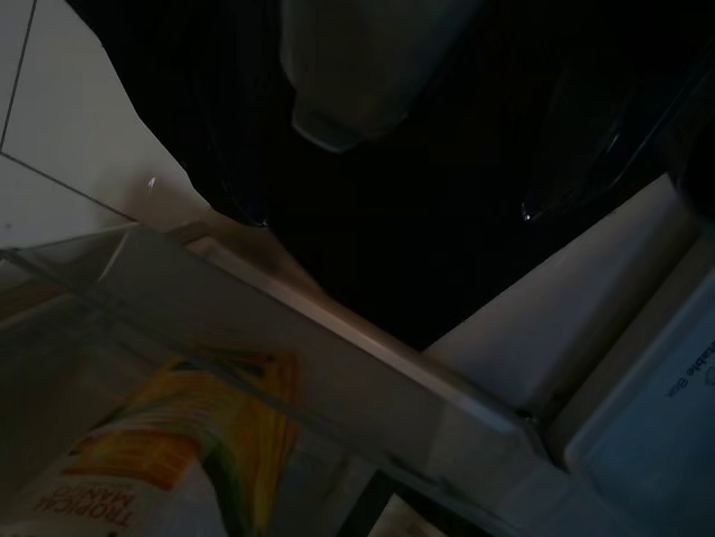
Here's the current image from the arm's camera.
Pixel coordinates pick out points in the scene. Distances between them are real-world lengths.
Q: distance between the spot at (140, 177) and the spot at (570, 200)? 0.604 m
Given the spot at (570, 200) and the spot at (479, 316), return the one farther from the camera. The spot at (479, 316)
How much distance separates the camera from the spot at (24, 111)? 0.578 m
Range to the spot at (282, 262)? 0.606 m
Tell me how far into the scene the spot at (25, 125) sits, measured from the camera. 0.582 m
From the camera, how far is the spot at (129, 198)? 0.596 m
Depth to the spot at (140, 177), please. 0.587 m
